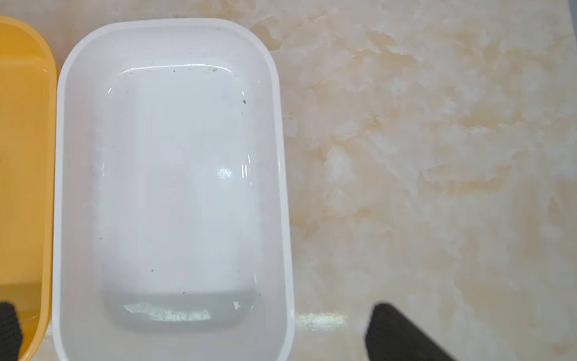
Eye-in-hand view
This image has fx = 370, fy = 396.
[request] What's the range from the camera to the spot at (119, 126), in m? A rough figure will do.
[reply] ~0.30 m
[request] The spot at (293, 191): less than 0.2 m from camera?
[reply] no
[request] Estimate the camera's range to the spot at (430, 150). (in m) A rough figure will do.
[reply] ~0.37 m
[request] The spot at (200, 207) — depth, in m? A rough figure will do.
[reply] ~0.32 m
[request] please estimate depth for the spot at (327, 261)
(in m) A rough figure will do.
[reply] ~0.35 m
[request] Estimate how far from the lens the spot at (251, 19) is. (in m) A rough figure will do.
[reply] ~0.33 m
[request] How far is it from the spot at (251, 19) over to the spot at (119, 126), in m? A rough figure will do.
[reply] ~0.15 m
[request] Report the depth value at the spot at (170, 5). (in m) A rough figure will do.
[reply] ~0.31 m
